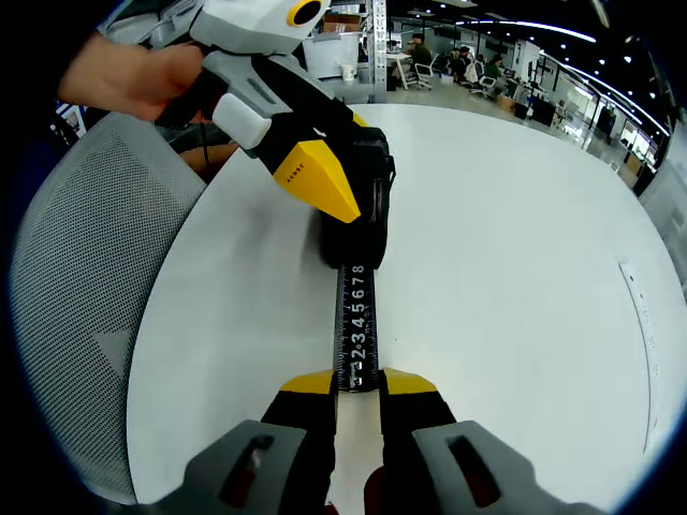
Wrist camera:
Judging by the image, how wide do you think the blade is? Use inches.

approx. 0.9 in

